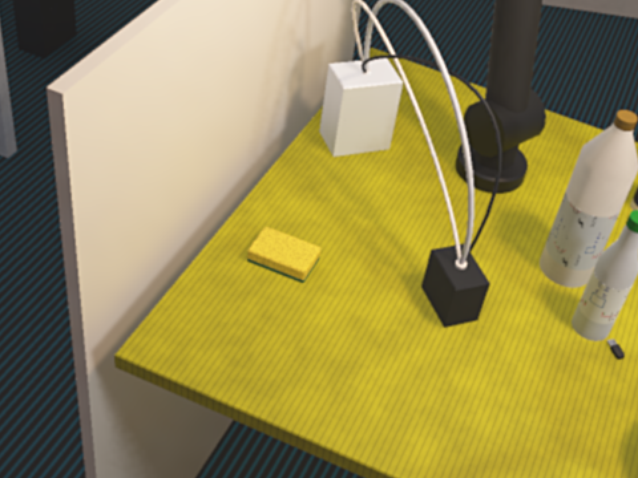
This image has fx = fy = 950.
Prompt: Estimate the camera's range to the spot at (419,92). In metres, please.
Response: About 1.85 m

Prompt: Which of the spot at (449,314) and the spot at (281,117) is at the greater distance from the camera?
Response: The spot at (281,117)

Prompt: Of the spot at (359,105) and the bottle at pixel (592,203), which one is farther from the camera?
Response: The spot at (359,105)

Prompt: What's the depth to the sponge at pixel (283,254)? In metres, please.
Response: About 1.46 m

Prompt: Between the spot at (291,458) and the spot at (112,367), which is nearer the lens?
Response: The spot at (112,367)

Prompt: Give me the range from the camera to the spot at (428,279). In metres, please.
Response: About 1.44 m

